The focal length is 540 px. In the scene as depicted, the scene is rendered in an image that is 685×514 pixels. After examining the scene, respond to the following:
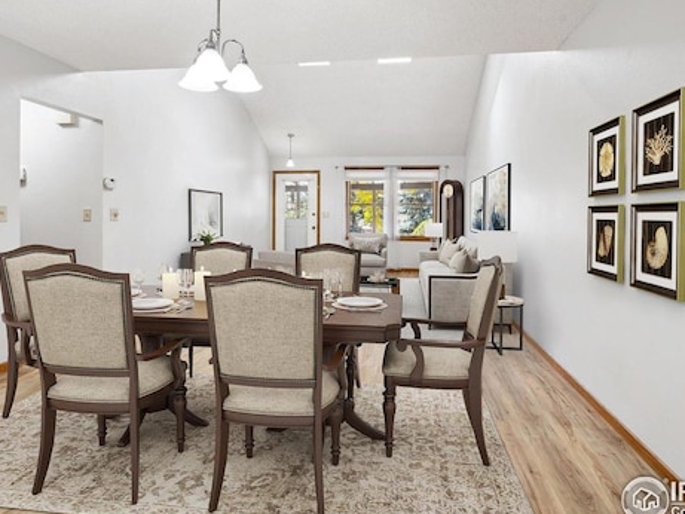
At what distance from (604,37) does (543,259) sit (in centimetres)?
191

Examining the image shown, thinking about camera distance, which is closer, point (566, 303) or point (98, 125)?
point (566, 303)

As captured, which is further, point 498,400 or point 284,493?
point 498,400

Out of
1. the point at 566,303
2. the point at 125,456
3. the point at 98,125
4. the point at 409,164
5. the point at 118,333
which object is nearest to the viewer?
the point at 118,333

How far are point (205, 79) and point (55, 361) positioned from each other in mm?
1380

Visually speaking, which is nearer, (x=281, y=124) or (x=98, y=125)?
(x=98, y=125)

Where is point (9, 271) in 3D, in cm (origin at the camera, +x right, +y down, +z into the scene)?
(-183, 8, 291)

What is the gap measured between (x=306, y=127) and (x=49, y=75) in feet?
19.5

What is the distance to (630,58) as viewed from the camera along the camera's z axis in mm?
2731

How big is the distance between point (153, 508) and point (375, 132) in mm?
8574

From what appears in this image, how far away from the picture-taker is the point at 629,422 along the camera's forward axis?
2799mm

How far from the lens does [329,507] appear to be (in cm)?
214

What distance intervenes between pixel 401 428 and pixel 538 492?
0.80 m

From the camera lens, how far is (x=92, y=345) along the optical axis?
6.91 ft

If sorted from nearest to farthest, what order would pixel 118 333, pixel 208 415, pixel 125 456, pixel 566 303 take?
1. pixel 118 333
2. pixel 125 456
3. pixel 208 415
4. pixel 566 303

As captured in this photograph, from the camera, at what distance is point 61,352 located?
213 cm

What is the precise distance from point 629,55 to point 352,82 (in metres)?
5.92

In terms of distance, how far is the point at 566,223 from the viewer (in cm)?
383

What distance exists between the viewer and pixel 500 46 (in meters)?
3.97

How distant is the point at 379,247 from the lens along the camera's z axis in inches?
383

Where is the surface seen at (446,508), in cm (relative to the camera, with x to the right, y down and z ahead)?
(40, 98, 215)

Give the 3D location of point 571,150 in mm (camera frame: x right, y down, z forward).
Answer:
(1565, -732, 3700)

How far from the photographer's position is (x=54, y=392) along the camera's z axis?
2221 millimetres
